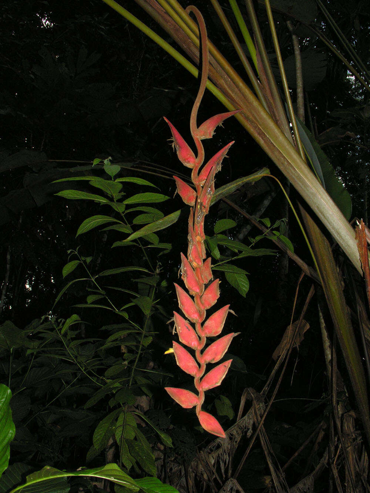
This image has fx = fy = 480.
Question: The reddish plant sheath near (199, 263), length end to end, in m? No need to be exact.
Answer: About 0.80m

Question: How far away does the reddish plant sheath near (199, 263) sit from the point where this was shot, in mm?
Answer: About 909mm

